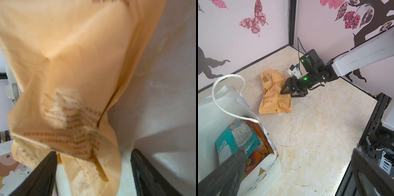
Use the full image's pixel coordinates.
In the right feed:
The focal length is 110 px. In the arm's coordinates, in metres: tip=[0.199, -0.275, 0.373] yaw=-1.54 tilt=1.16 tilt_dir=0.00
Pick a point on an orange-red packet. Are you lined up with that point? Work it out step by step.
Orange-red packet: pixel (257, 152)
Where the gripper would land if lowered vertically: (288, 182)
Error right in the image ~ -0.087 m
Error up in the image ~ 0.053 m
Image right, in the arm's axes = (cos(yaw), sin(yaw)) = (cos(-1.54), sin(-1.54)) = (0.031, -1.000)
Image up, in the arm's axes = (-sin(yaw), cos(yaw)) = (1.000, 0.031)
Move = error right * image right + error up * image up = -0.087 * (0.031, -1.000) + 0.053 * (1.000, 0.031) = (0.050, 0.089) m
New position = tip + move = (0.199, -0.275) + (0.050, 0.089) = (0.249, -0.186) m
Distance to move = sqrt(0.050**2 + 0.089**2) = 0.102 m
Lined up (within 0.02 m)? 0.102 >= 0.02, so no
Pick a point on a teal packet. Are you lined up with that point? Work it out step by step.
Teal packet: pixel (235, 141)
Where the gripper would land if lowered vertically: (288, 182)
Error right in the image ~ -0.161 m
Error up in the image ~ 0.085 m
Image right, in the arm's axes = (cos(yaw), sin(yaw)) = (cos(-1.54), sin(-1.54)) = (0.031, -1.000)
Image up, in the arm's axes = (-sin(yaw), cos(yaw)) = (1.000, 0.031)
Move = error right * image right + error up * image up = -0.161 * (0.031, -1.000) + 0.085 * (1.000, 0.031) = (0.080, 0.164) m
New position = tip + move = (0.199, -0.275) + (0.080, 0.164) = (0.279, -0.111) m
Distance to move = sqrt(0.080**2 + 0.164**2) = 0.182 m
Lined up (within 0.02 m)? 0.182 >= 0.02, so no
